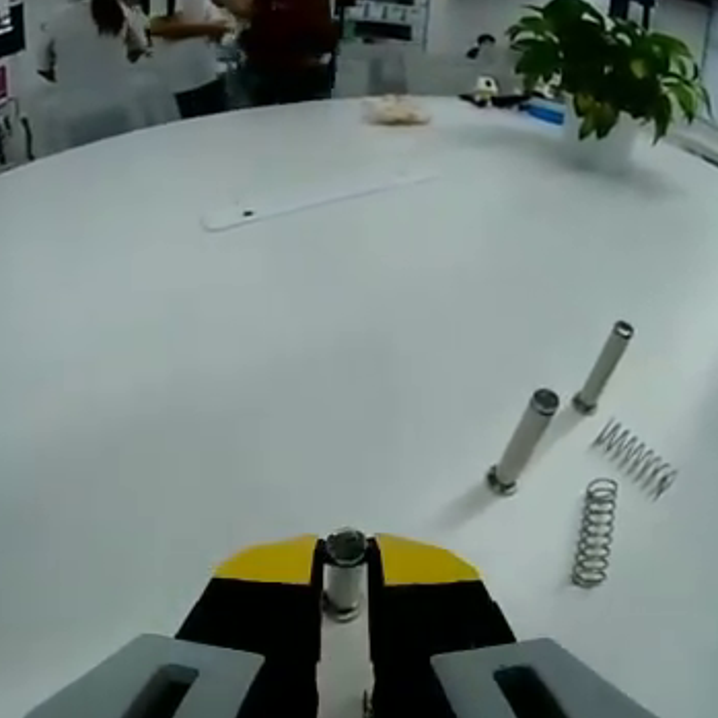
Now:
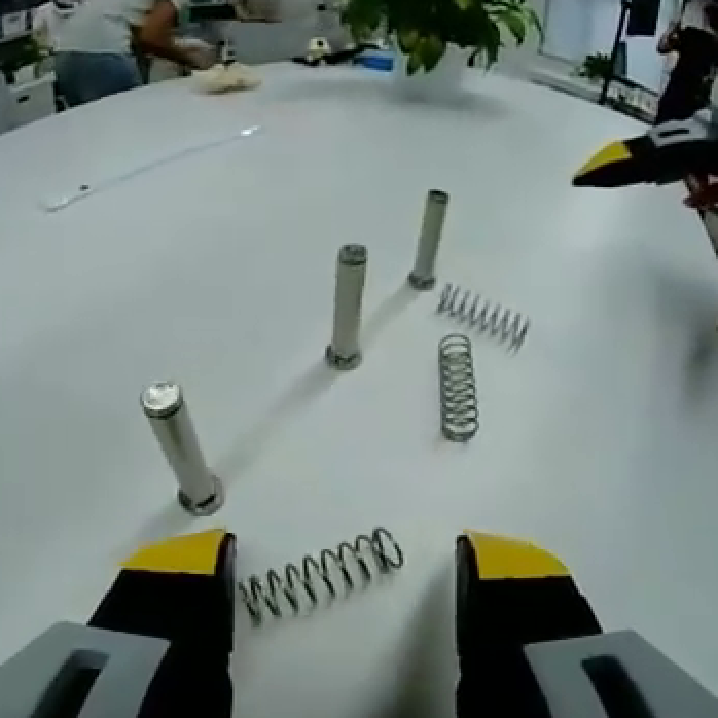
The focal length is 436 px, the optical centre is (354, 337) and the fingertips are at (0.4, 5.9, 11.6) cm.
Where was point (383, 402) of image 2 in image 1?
[526, 534]
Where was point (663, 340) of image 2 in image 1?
out of view
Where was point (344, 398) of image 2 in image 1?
[495, 524]
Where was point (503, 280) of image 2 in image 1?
[656, 413]
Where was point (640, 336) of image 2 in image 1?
out of view
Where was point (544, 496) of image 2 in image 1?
[640, 653]
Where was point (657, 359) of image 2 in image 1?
out of view
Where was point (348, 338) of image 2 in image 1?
[514, 471]
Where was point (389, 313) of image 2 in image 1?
[550, 438]
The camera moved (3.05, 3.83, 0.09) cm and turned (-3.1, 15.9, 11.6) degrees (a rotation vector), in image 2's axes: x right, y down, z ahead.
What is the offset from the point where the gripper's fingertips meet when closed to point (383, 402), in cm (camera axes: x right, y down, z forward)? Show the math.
Same point in image 1: (526, 534)
Lens distortion: too large to triangulate
Estimated depth ~ 18.8 cm
Right of the camera = (x - centre x) * depth / focal length = (383 - 354) * 18.8 / 436 = 1.3 cm
Down from the camera = (y - centre y) * depth / focal length = (402 - 337) * 18.8 / 436 = 2.8 cm
Offset = (right, down, depth) - fingertips = (1.3, 2.8, 18.8) - (0.4, 5.9, 11.6) = (0.9, -3.1, 7.2) cm
Between the fingers? no
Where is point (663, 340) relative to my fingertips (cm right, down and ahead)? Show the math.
Same point in image 1: out of view, so can't triangulate
Estimated depth ~ 23.9 cm
Right of the camera ~ 20.7 cm
Down from the camera ~ 0.2 cm
Offset = (right, down, depth) - fingertips = (20.7, 0.2, 23.9) - (0.4, 5.9, 11.6) = (20.3, -5.7, 12.3) cm
Between the fingers? no
